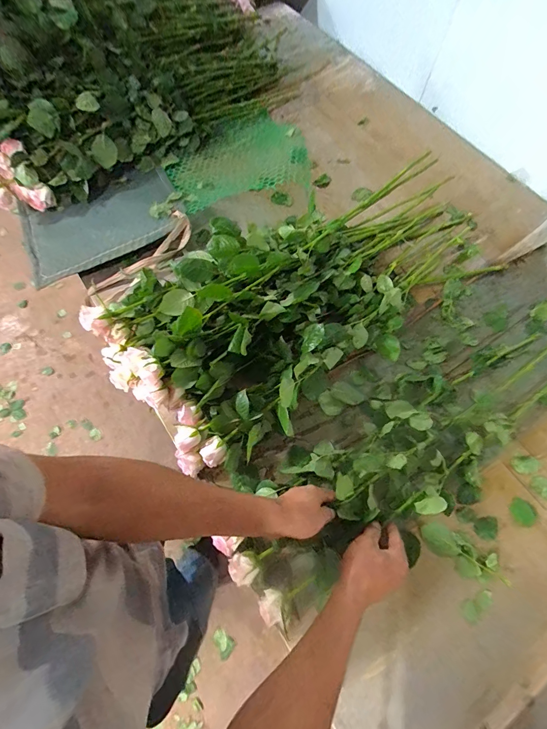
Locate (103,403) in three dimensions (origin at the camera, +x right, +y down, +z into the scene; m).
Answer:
(-0.654, 0.150, 1.357)

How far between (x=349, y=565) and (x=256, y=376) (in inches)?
12.42

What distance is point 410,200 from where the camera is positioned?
780 millimetres

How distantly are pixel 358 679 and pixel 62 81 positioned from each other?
3.764 feet

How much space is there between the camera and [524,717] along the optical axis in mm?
463

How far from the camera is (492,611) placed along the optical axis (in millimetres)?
520

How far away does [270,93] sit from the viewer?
911 mm

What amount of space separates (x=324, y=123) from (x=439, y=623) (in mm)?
1068

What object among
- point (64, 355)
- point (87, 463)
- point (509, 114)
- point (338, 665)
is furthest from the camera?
point (64, 355)

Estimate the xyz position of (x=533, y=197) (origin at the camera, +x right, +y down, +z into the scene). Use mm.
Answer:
(602, -386, 820)

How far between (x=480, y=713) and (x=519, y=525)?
0.256 m

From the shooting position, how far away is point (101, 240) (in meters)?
0.704

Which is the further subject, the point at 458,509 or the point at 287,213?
the point at 287,213

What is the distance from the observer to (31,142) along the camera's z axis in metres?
0.650

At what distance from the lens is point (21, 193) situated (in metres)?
0.684

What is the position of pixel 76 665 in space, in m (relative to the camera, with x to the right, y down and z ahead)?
(-0.133, 0.203, 0.239)

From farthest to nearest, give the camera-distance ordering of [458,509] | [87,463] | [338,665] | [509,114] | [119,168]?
[509,114], [119,168], [458,509], [338,665], [87,463]

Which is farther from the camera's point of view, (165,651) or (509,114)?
(509,114)

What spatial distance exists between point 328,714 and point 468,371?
1.775 feet

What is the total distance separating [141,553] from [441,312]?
666 mm

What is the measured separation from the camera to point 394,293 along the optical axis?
66.0 centimetres

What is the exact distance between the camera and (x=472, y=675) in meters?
0.491

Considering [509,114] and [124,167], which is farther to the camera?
[509,114]
